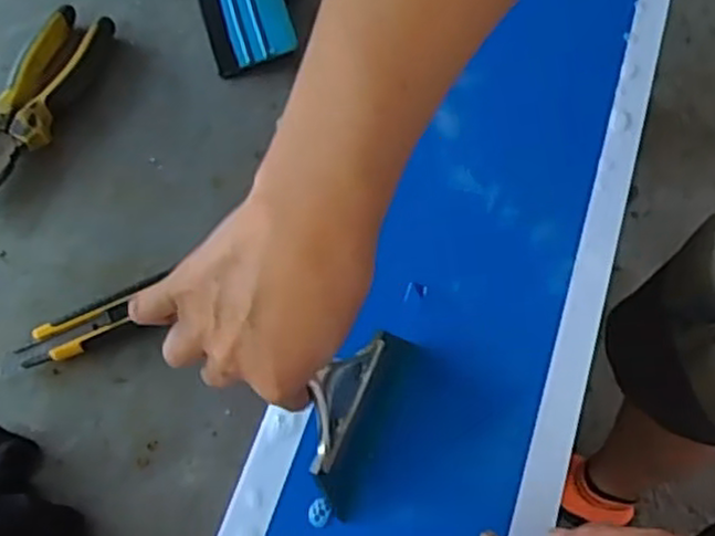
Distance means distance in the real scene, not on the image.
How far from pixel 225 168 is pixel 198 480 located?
0.24 meters

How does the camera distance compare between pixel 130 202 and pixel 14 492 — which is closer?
pixel 14 492

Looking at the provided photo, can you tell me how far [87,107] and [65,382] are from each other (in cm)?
22.6

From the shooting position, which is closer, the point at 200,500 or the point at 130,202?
the point at 200,500

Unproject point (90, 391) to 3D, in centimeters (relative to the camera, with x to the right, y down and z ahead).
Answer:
(-18.2, 8.4, 52.8)

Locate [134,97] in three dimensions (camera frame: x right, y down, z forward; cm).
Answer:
(-18.2, -13.9, 62.7)

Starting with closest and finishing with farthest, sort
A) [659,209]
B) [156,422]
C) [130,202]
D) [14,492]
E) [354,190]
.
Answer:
[354,190], [14,492], [156,422], [130,202], [659,209]

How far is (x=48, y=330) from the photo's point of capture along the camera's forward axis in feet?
1.74

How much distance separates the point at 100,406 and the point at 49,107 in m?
0.24

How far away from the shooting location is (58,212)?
577mm

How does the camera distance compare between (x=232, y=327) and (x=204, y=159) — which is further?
(x=204, y=159)

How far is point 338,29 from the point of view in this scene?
290 mm

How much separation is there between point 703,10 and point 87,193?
59.37 inches

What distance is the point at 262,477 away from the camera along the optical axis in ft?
1.65

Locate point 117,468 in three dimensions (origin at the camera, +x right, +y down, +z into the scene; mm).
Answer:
(-157, 131, 508)

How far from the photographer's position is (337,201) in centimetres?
32.0

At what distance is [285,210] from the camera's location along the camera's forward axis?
12.90 inches

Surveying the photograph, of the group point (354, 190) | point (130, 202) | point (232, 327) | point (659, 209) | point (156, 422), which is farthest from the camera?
point (659, 209)

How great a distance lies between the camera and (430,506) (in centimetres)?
51.6

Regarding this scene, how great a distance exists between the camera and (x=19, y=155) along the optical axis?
0.59m

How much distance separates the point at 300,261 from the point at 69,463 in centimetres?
27.4

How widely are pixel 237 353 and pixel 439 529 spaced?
0.21 m

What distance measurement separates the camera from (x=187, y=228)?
58.8cm
